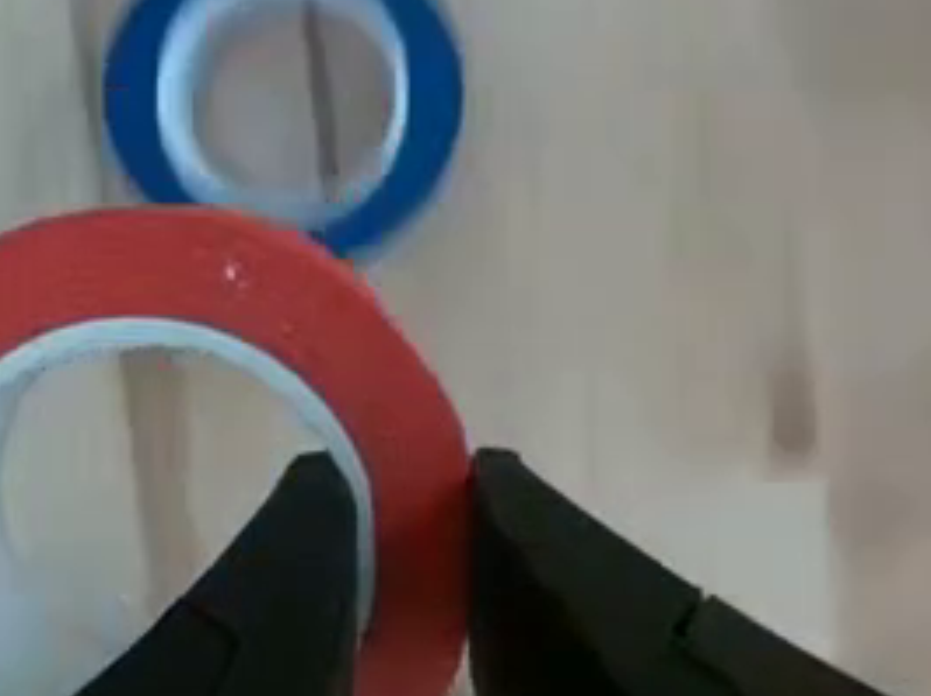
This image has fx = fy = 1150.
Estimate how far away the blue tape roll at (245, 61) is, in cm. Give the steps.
Real size ≈ 6.5 cm
Edge pixels: (119, 26), (459, 122)
Apparent size = √((459 − 119)² + (122 − 26)²) = 353 px
Depth = focal length × real size / apparent size = 1150 × 6.5 / 353 = 21.2 cm
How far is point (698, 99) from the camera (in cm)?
21.2
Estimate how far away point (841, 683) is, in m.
0.064
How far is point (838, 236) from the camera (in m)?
0.213
